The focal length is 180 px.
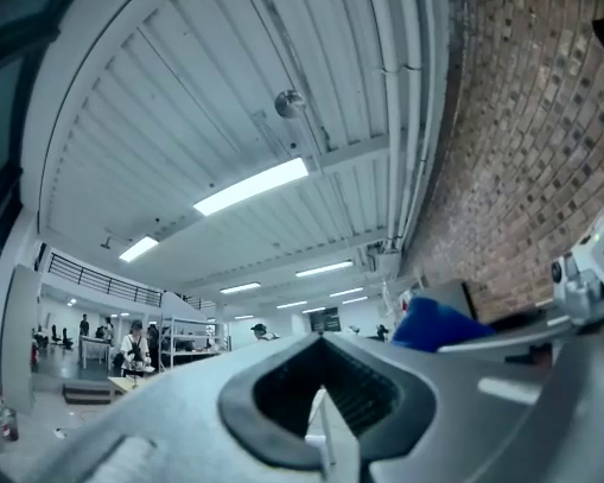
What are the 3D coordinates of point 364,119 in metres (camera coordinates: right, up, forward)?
(0.543, 1.089, 1.343)

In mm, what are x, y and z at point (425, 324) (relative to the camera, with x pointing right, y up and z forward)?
(102, -69, 120)

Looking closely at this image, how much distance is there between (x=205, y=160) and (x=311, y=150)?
101.2cm

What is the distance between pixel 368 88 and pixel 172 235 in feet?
9.094

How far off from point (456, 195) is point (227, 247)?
324.2 centimetres

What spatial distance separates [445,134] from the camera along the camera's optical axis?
102.9cm

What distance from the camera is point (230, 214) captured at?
227.7 centimetres

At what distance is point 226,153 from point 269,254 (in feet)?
7.315

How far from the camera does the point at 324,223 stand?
274.2 centimetres

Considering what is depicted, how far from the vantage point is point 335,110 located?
1.276 metres

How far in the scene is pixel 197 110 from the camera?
43.93 inches

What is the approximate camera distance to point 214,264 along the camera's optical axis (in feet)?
11.694

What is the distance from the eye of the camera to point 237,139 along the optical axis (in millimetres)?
1406

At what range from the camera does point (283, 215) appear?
7.995ft

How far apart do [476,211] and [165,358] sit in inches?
229.02

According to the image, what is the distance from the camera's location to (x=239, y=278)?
3.875 meters

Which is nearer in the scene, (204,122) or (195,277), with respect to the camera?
(204,122)

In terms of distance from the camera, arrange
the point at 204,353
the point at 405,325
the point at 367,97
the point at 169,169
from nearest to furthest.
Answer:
the point at 405,325 → the point at 367,97 → the point at 169,169 → the point at 204,353

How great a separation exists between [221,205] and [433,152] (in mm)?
2040

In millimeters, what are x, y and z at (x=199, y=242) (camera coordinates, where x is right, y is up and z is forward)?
(-1710, -14, 2774)

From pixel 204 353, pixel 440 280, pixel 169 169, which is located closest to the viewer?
pixel 169 169

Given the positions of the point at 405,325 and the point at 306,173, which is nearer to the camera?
the point at 405,325

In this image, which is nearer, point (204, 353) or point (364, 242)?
point (364, 242)
